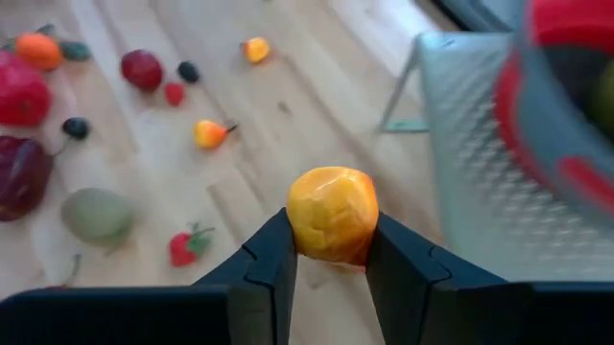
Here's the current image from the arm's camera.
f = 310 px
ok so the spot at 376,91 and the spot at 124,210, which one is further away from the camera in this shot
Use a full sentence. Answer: In this photo, of the spot at 376,91 and the spot at 124,210, the more distant one is the spot at 376,91.
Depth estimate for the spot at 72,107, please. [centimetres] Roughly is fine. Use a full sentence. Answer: The spot at 72,107 has a depth from the camera of 38 centimetres.
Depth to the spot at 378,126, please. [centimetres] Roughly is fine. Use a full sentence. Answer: The range from the camera to the spot at 378,126 is 38 centimetres.
